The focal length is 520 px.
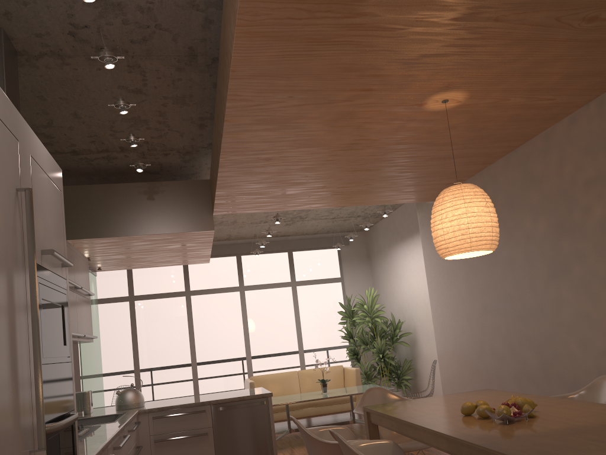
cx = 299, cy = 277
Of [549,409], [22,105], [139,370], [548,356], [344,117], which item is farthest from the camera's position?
[139,370]

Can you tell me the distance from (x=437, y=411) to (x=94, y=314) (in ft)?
17.2

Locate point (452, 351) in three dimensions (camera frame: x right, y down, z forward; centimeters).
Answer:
(177, 85, 604)

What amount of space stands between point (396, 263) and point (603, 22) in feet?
21.9

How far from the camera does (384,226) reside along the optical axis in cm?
970

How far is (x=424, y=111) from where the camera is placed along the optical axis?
3.57 m

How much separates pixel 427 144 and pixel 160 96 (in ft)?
7.16

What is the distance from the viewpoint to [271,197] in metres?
5.26

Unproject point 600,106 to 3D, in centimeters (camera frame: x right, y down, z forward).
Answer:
(210, -119, 364)

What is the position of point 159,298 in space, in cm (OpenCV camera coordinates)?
(-260, 37, 973)

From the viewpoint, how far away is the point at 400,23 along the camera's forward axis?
2503 millimetres

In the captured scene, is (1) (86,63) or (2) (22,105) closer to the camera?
(1) (86,63)

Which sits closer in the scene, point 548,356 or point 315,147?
point 315,147

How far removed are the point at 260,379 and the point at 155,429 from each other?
4146 millimetres

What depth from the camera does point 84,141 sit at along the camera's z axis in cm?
488

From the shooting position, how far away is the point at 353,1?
230cm

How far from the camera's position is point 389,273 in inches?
381

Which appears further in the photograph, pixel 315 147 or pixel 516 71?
pixel 315 147

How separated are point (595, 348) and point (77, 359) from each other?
8260 mm

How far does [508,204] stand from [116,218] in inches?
153

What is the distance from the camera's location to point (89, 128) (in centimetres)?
462

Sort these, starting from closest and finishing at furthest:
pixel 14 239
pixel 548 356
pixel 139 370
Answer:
pixel 14 239 → pixel 548 356 → pixel 139 370

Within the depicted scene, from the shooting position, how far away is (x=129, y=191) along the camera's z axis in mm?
5534
